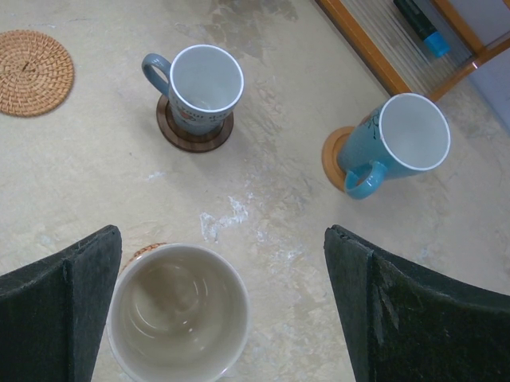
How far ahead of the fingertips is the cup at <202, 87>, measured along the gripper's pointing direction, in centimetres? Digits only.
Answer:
20.6
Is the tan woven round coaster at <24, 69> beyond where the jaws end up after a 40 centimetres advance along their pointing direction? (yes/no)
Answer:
no
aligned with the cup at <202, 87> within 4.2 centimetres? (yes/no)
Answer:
no
